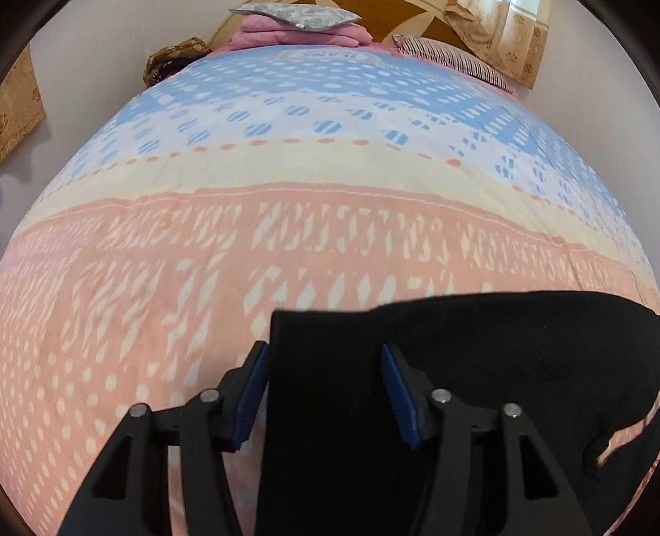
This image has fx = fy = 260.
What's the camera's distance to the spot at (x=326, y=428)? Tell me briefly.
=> I'd estimate 88 mm.
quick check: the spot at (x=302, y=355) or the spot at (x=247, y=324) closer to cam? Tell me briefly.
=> The nearer one is the spot at (x=302, y=355).
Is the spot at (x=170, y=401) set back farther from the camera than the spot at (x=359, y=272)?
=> Nope
